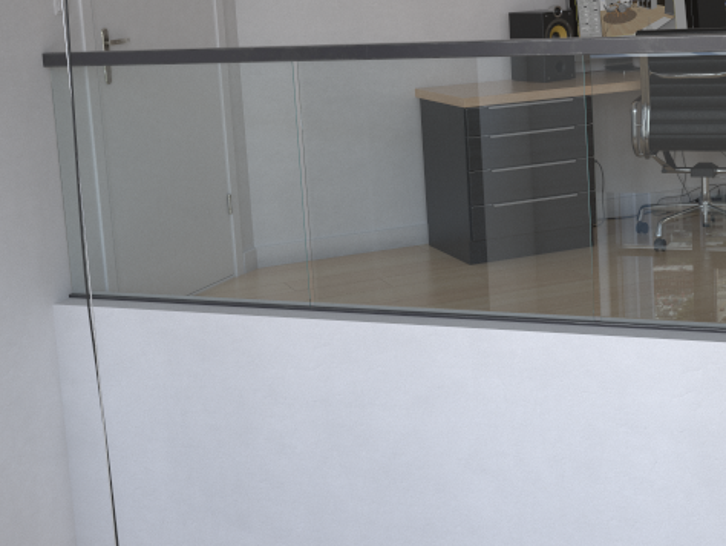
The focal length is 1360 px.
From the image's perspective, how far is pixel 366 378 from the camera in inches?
179

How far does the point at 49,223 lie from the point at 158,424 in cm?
82

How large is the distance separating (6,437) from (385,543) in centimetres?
136

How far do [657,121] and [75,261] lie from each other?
2249 millimetres

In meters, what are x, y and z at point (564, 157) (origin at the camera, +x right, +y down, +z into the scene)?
(0.62, -0.36, 4.15)

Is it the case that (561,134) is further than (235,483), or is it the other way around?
(235,483)

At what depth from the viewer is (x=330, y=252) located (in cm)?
460

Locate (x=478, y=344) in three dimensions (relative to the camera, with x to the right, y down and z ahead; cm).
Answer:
(37, 22, 432)

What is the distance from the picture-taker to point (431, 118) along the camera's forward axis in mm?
4322

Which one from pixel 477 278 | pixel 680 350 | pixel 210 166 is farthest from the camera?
pixel 210 166

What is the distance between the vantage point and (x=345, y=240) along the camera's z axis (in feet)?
15.0

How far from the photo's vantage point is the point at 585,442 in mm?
4240

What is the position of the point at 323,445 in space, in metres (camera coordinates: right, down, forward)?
(-0.13, 0.58, 4.67)

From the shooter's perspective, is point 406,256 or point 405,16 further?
point 405,16

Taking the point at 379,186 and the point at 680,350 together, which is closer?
the point at 680,350

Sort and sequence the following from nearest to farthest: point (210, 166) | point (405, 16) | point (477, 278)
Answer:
point (477, 278)
point (210, 166)
point (405, 16)

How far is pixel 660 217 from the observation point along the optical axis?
4062mm

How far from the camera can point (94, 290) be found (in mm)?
5079

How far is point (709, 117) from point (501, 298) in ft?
2.96

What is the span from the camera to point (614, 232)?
414 centimetres

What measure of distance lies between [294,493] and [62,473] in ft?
3.10

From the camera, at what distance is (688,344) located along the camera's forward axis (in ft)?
13.2

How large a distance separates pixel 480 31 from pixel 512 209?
236 centimetres
